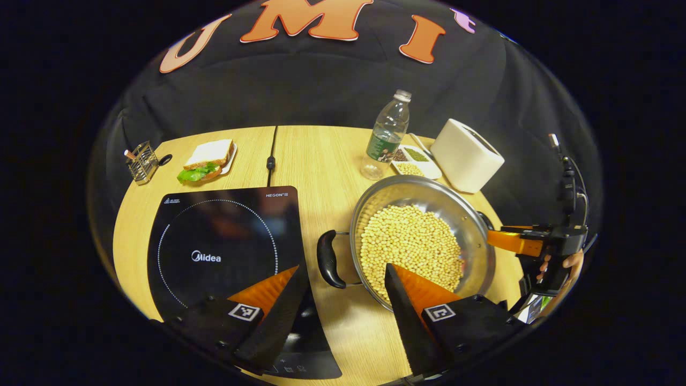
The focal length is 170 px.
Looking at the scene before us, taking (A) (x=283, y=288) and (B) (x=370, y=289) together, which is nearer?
(A) (x=283, y=288)

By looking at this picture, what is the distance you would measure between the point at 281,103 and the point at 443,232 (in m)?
0.567

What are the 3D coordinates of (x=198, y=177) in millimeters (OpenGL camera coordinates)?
(-281, 38, -239)

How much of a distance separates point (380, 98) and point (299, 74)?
0.883 ft

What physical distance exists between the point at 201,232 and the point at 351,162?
1.124ft

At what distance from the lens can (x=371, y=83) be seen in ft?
1.356

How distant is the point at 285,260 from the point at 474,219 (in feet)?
1.024

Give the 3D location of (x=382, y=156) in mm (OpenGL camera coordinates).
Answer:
(77, 84, -316)

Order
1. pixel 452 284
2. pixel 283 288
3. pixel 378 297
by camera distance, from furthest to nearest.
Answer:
pixel 452 284, pixel 378 297, pixel 283 288

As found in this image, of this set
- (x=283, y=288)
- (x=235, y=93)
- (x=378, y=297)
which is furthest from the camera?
(x=235, y=93)

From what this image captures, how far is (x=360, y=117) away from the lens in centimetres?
51.6

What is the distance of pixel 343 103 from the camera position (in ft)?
1.527

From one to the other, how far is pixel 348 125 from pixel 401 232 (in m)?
0.441

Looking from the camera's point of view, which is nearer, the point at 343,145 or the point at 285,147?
the point at 285,147

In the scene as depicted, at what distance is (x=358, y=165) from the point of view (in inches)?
15.36

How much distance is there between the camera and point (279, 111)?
1.459ft

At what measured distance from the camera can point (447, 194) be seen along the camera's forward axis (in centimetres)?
26.9

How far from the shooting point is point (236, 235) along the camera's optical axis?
0.589 ft

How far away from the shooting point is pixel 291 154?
0.375 meters

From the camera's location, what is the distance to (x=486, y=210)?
39.3 cm

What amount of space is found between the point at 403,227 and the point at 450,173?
27.1 cm

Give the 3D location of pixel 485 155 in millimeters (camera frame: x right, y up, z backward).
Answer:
(342, 107, -289)

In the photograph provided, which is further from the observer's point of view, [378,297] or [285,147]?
[285,147]
